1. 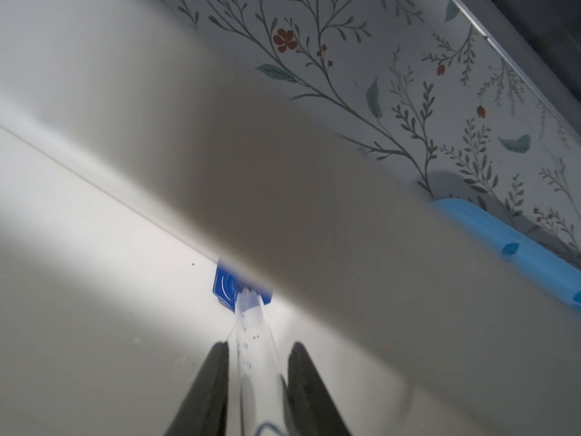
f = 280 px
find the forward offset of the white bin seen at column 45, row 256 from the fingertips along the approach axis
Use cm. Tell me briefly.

8.1 cm or so.

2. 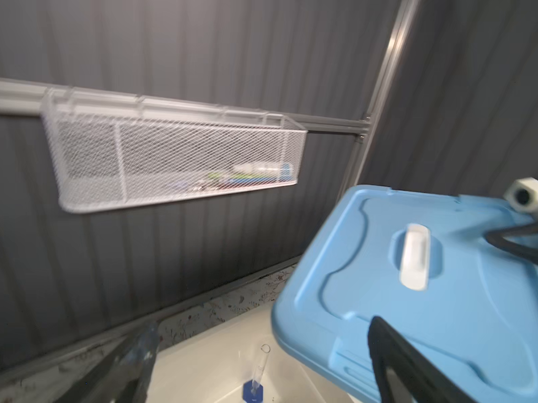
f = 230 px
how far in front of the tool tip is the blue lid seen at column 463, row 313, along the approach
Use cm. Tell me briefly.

8.2 cm ahead.

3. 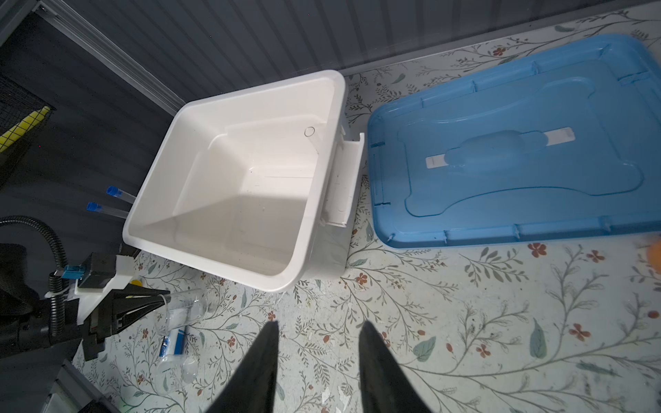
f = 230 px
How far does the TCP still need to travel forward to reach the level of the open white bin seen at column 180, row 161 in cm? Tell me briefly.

33.9 cm from the fingertips.

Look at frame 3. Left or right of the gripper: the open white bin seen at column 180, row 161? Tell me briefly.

left

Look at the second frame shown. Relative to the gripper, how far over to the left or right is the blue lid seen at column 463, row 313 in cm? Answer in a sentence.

That's 19.1 cm to the right.

